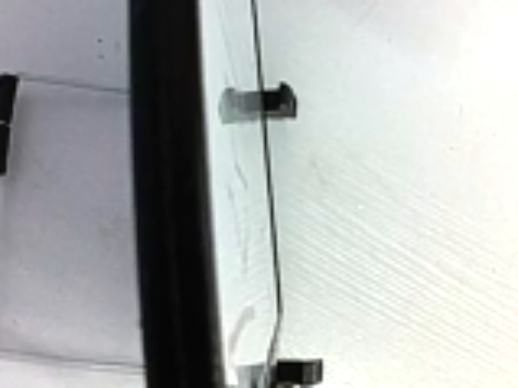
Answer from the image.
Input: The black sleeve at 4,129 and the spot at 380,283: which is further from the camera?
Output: the spot at 380,283
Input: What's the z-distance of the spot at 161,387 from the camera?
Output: 4.9 centimetres
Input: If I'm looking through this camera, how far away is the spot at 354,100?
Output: 39.3 centimetres
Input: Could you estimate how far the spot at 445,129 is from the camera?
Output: 41.3 centimetres
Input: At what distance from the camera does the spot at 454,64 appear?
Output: 43.6 centimetres
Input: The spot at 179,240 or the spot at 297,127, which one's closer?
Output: the spot at 179,240
